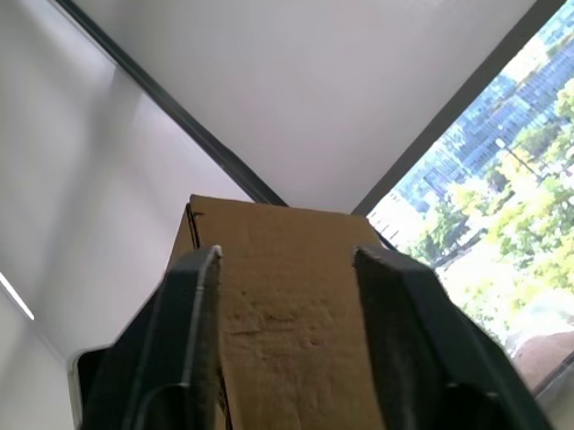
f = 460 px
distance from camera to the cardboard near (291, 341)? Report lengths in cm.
11.2
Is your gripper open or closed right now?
It's open.
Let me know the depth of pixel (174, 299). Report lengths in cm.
7.4
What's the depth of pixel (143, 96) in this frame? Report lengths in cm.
104.6
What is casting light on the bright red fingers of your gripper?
The gripper fingers are black, not red.
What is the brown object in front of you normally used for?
Storing or shipping things.
